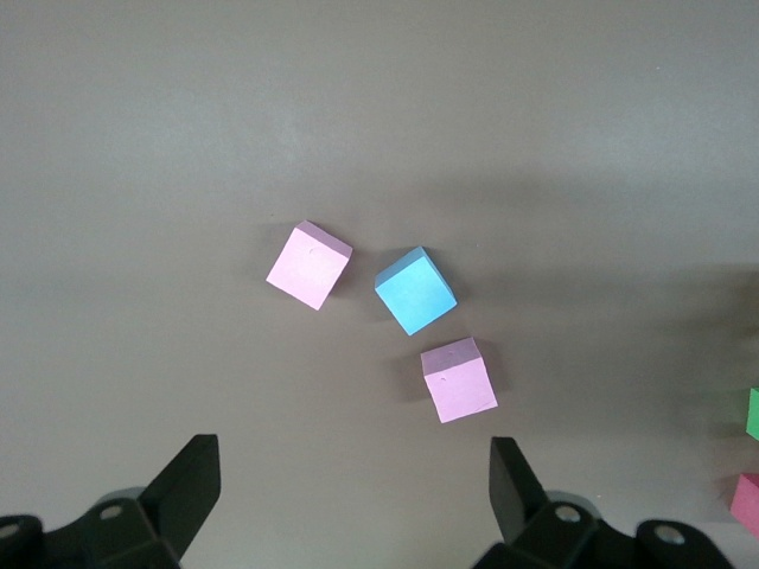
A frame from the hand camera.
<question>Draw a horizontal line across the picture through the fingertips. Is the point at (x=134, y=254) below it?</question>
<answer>no</answer>
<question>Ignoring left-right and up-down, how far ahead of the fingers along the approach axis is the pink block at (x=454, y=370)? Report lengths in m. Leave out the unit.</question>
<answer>0.311</answer>
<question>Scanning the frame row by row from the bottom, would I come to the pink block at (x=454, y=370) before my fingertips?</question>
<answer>no</answer>
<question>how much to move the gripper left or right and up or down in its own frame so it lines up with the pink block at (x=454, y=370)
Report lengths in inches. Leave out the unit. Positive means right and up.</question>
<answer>[3.3, -1.9]</answer>
